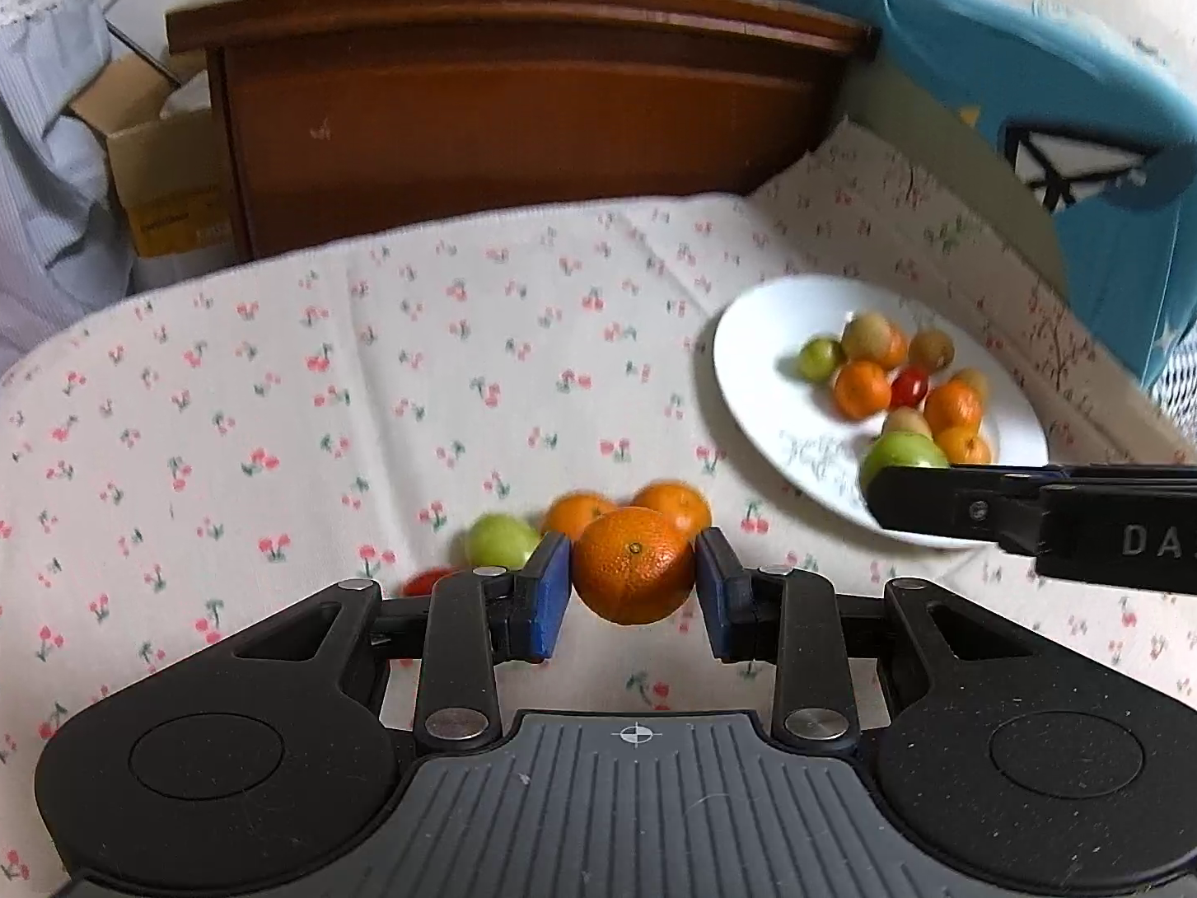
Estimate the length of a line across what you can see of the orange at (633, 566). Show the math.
True size ≈ 2.8 cm
Endpoints: (588, 607), (676, 529)
Size in the image = √((676 − 588)² + (607 − 529)²) = 118 px
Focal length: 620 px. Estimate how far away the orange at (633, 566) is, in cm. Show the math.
Distance = focal length × true size / size in the image = 620 × 2.8 / 118 = 14.7 cm
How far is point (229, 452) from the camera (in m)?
0.227
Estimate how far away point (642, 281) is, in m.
0.365
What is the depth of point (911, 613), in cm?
8.1
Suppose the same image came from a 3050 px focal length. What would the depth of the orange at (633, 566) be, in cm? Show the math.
Distance = focal length × true size / size in the image = 3050 × 2.8 / 118 = 72.4 cm
